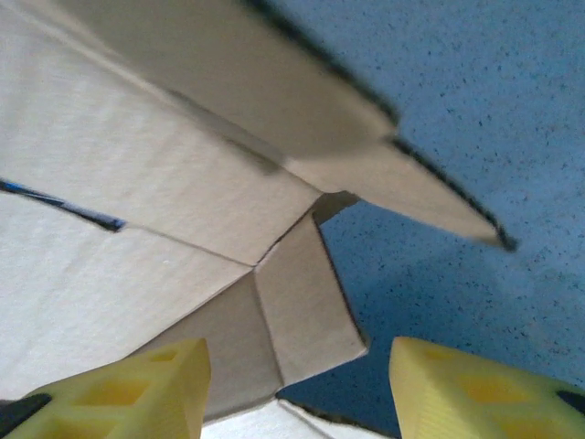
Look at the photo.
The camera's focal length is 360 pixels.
- Which is farther away in this picture, the point at (x=251, y=141) or the point at (x=563, y=425)?
- the point at (x=251, y=141)
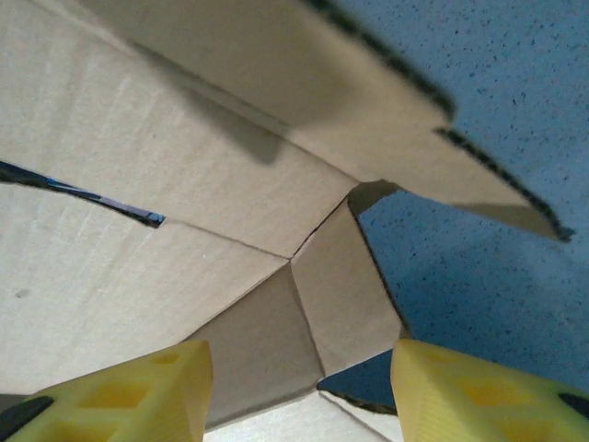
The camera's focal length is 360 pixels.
- Which is farther away in this picture, the point at (x=299, y=216) or the point at (x=98, y=319)?
- the point at (x=98, y=319)
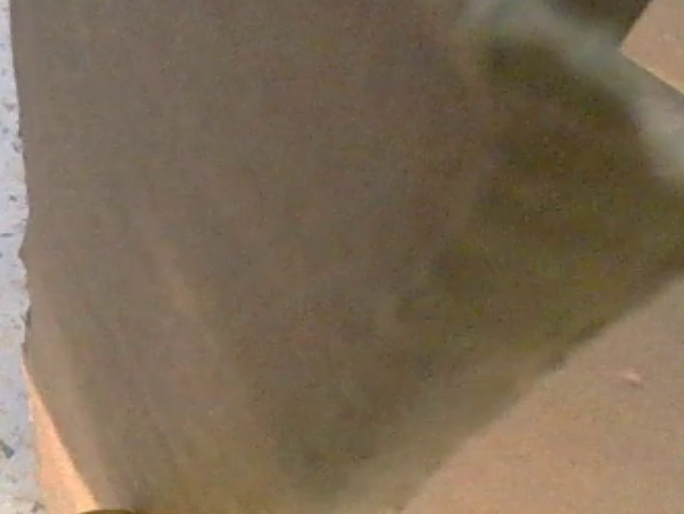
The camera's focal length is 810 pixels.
- Which is farther away in this picture, the point at (x=11, y=389) or the point at (x=5, y=133)?
- the point at (x=5, y=133)
